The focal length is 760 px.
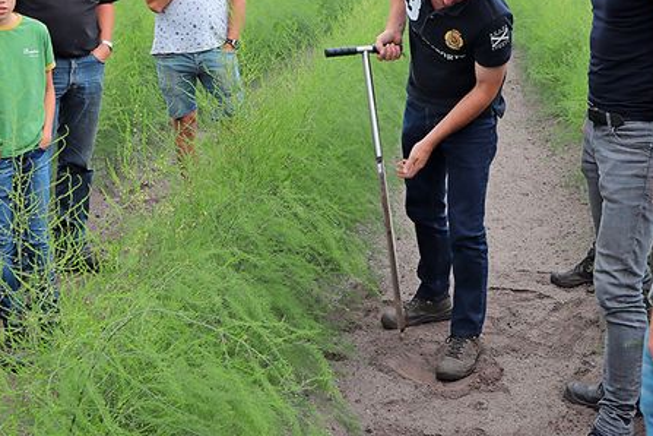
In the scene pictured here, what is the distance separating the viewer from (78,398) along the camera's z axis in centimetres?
199

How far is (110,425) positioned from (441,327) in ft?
7.18

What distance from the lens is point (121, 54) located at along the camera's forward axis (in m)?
6.76

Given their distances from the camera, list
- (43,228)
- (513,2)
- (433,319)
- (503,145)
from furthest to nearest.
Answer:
(513,2) → (503,145) → (433,319) → (43,228)

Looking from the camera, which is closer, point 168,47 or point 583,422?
point 583,422

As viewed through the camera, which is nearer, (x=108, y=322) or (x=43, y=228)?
(x=108, y=322)

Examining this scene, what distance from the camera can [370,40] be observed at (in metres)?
6.71

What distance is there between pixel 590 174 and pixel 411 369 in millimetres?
1148

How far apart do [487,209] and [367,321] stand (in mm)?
2057

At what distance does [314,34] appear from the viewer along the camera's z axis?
10623mm

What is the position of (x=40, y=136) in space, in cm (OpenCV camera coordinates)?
(-121, -34, 319)

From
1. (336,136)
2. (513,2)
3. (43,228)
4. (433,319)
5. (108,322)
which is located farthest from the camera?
(513,2)

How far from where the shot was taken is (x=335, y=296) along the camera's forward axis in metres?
3.89

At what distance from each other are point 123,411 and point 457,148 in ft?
5.71

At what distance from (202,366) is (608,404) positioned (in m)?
1.39

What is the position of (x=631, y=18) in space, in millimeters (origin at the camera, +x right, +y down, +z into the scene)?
(983, -641, 2375)

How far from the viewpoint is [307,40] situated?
1021cm

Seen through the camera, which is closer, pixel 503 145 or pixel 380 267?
pixel 380 267

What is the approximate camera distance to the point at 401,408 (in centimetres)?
311

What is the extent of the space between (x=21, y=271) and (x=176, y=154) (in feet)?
5.97

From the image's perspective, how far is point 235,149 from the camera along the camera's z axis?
143 inches

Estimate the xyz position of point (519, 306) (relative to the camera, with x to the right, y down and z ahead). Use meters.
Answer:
(1.01, 0.46, 4.01)

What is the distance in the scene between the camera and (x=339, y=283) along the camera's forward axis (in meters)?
4.04
